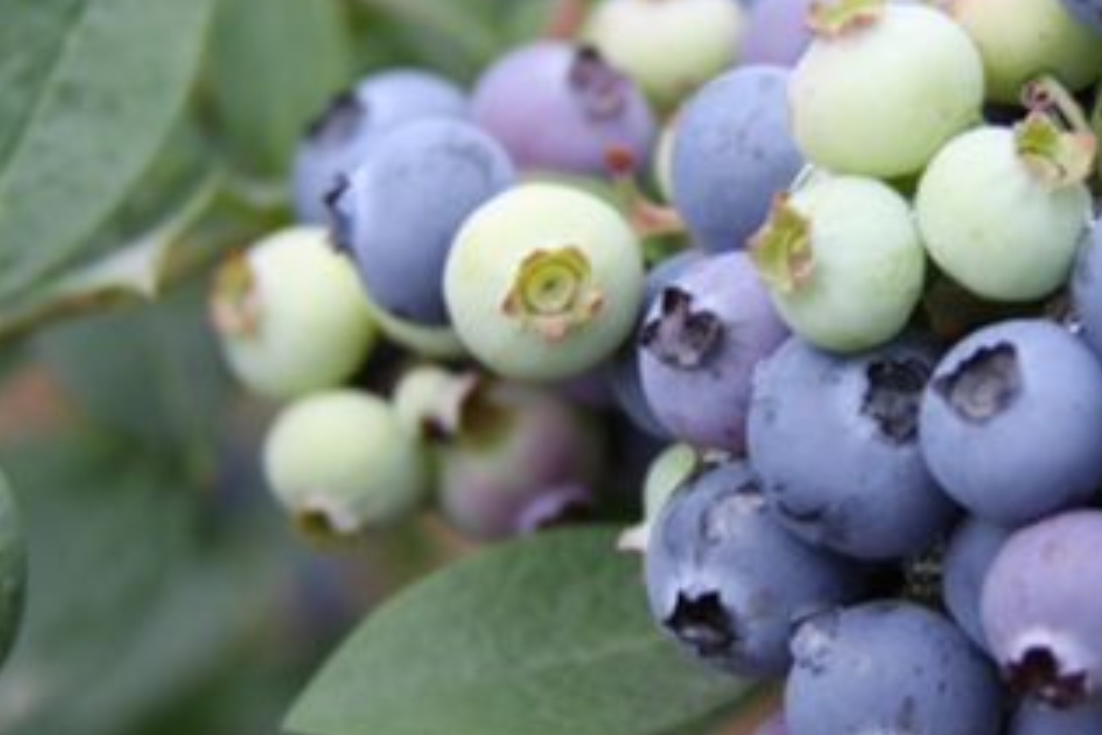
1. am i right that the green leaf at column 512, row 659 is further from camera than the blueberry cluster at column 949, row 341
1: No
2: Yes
2
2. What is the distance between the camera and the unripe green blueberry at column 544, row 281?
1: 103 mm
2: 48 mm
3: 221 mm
3
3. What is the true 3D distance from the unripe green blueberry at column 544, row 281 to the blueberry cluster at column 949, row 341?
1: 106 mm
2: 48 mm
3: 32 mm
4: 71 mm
3
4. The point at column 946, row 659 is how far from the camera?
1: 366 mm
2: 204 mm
2
